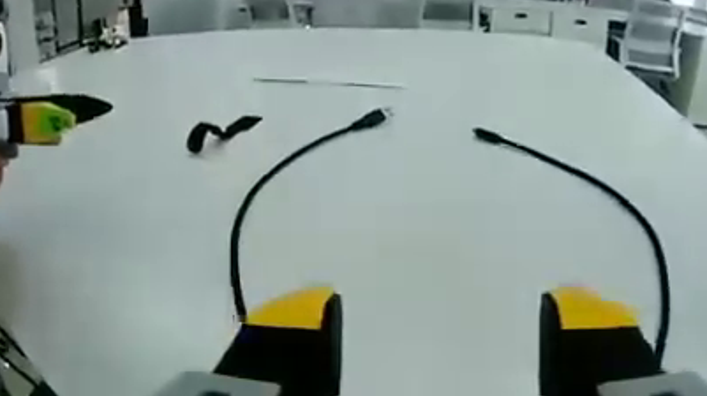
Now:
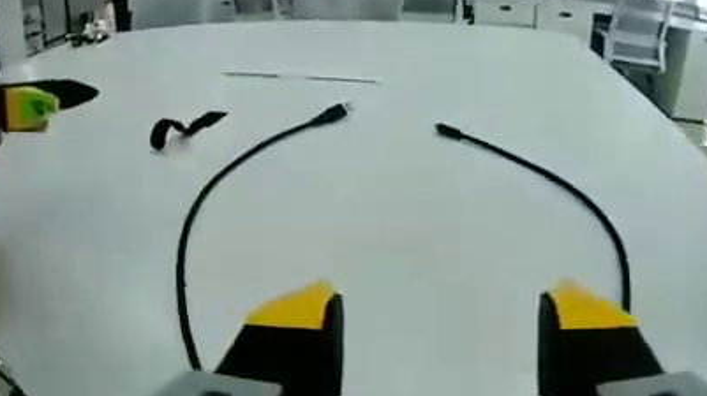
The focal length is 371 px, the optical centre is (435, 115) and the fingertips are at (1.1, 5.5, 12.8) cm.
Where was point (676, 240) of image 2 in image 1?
[703, 234]
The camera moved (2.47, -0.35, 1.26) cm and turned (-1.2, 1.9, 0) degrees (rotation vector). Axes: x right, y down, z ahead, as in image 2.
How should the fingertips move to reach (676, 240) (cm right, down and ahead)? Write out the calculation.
Match in image 1: (703, 234)
Lens distortion: too large to triangulate
Depth ≈ 24.1 cm
Right of the camera ≈ 19.4 cm
Down from the camera ≈ 10.1 cm
Offset = (right, down, depth) - fingertips = (19.4, 10.1, 24.1) - (1.1, 5.5, 12.8) = (18.3, 4.6, 11.3) cm
Would the fingertips close on that exact spot? no
